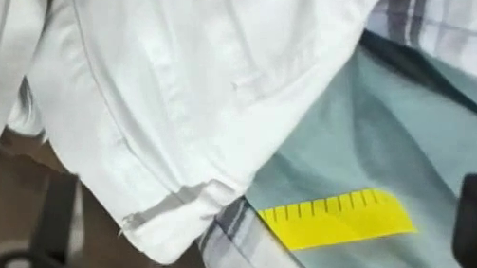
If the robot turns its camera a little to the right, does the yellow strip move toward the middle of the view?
yes
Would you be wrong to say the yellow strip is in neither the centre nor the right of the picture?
yes
